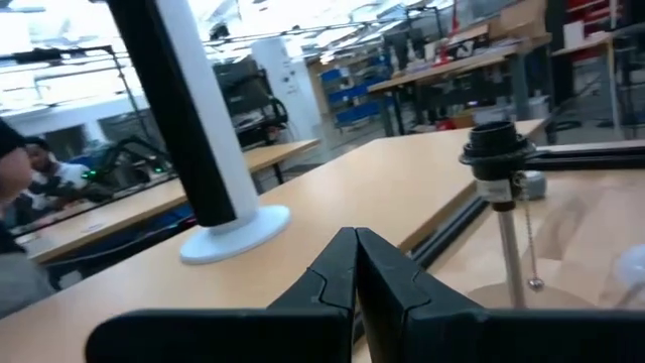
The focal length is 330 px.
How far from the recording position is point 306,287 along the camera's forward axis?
0.064m

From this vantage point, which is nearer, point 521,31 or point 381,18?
point 521,31

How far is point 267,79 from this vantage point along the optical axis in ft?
8.794

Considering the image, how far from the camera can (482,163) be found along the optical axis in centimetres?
24.4

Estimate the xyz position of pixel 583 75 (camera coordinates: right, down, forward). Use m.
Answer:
(2.910, -1.235, 3.644)

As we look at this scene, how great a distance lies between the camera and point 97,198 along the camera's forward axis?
2.128 m

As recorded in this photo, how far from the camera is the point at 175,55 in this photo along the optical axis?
26.51 inches

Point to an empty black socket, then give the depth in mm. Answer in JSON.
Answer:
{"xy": [496, 151], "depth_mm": 240}

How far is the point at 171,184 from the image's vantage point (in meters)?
1.945

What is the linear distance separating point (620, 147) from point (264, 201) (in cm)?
89.6

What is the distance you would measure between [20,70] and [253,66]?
3.325 m

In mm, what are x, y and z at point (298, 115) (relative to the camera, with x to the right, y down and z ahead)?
(-439, -1138, 5393)

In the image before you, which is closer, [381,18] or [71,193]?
[71,193]

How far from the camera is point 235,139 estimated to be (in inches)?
31.45

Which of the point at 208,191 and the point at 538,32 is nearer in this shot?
the point at 208,191

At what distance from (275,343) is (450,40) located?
8.933 ft

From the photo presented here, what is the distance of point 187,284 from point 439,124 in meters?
2.600

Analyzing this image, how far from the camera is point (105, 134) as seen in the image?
4298 mm
